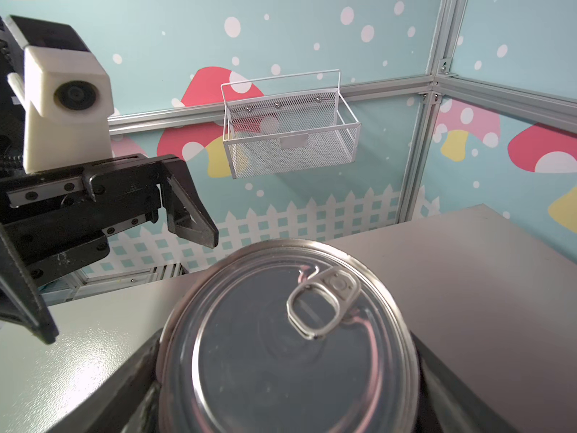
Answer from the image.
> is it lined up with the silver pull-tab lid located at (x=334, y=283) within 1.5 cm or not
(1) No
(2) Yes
1
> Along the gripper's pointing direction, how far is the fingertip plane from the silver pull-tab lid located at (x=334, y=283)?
0.9 cm
